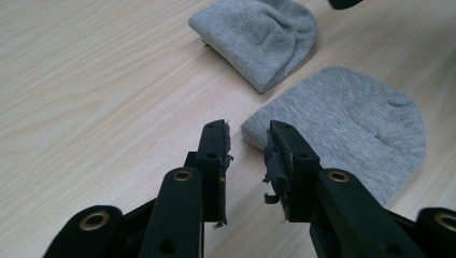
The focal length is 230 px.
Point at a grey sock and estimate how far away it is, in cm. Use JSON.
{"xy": [355, 118], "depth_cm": 13.6}
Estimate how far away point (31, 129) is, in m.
0.163
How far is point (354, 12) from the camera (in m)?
0.219
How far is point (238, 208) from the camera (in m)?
0.129
